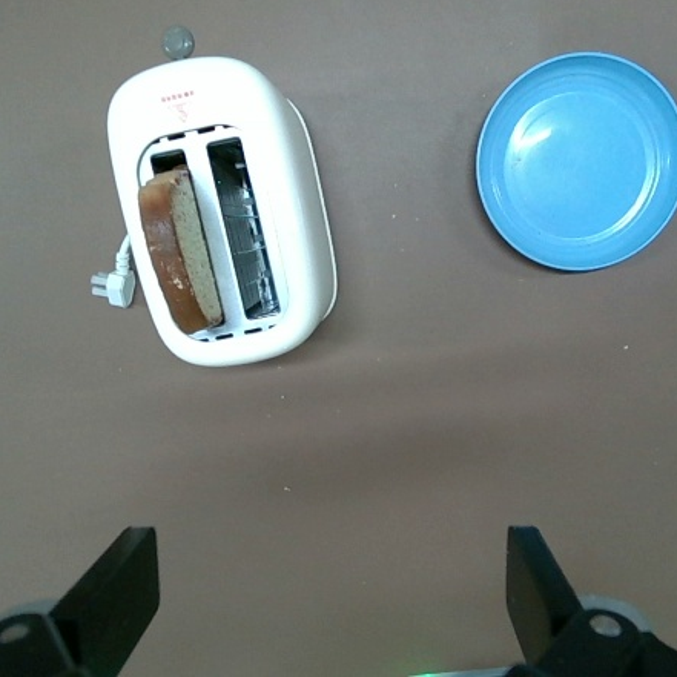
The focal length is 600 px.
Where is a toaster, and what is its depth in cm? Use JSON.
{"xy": [208, 115], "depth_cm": 41.3}
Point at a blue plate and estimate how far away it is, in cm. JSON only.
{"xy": [584, 140], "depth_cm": 56.3}
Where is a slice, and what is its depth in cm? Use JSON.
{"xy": [168, 200], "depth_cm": 36.2}
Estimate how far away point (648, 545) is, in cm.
63.5
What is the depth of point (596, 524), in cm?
63.1
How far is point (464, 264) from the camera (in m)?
0.590
